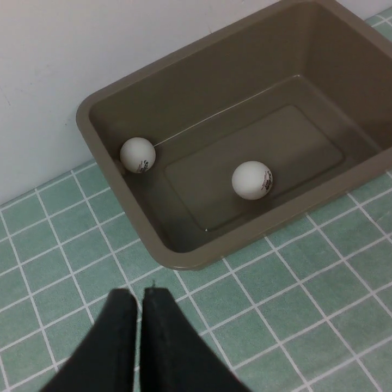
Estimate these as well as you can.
[INFO] breadth of the corner ball located at 138,155: 4.0cm
[INFO] the box located at 190,255/the corner ball located at 138,155 farther from lens: the corner ball
